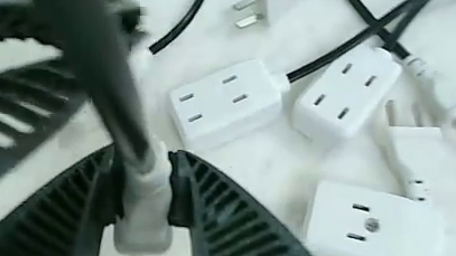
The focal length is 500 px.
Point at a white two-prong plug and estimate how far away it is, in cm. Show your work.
Pixel: (141, 215)
Edges: (123, 197), (171, 197)
Span in pixels = 171 - 123 = 48 px
Physical span: about 1.2 cm
Distance = focal length * physical span / span in pixels = 500 * 1.2 / 48 = 12.5 cm
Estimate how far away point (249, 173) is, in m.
0.23
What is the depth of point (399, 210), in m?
0.20
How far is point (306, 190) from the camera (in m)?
0.23
